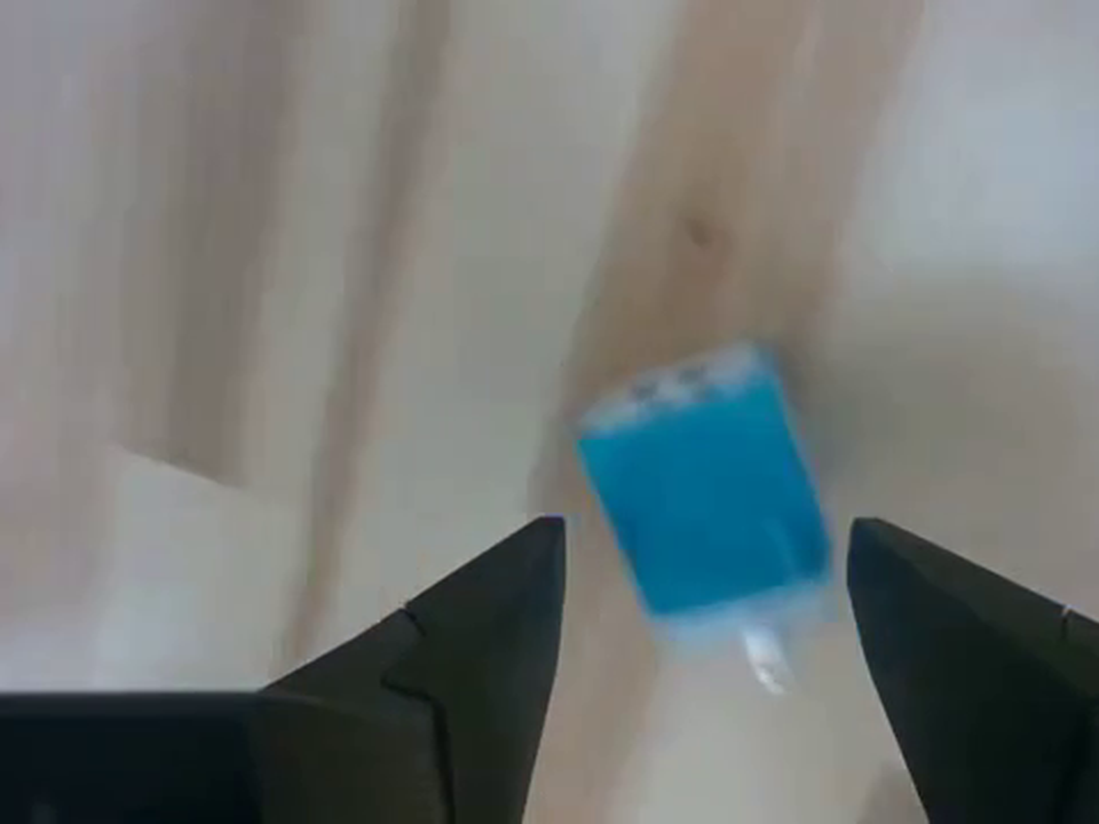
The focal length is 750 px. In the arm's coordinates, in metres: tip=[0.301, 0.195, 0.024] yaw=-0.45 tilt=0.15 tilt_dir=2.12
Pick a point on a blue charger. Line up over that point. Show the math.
Blue charger: at (706, 484)
Where the gripper would land: (711, 532)
Gap right in the image ≈ -0.002 m
Gap up in the image ≈ 0.008 m
Image right, in the arm's axes = (cos(yaw), sin(yaw)) = (cos(-0.45), sin(-0.45)) = (0.900, -0.435)
Image up, in the arm's axes = (-sin(yaw), cos(yaw)) = (0.435, 0.900)
Move = gap right × image right + gap up × image up = -0.002 × (0.900, -0.435) + 0.008 × (0.435, 0.900) = (0.002, 0.008) m
Target = tip + move = (0.301, 0.195) + (0.002, 0.008) = (0.303, 0.203) m
Length of the move = √(0.002² + 0.008²) = 0.008 m
Lined up already (within 0.02 m)? 0.008 < 0.02, so yes
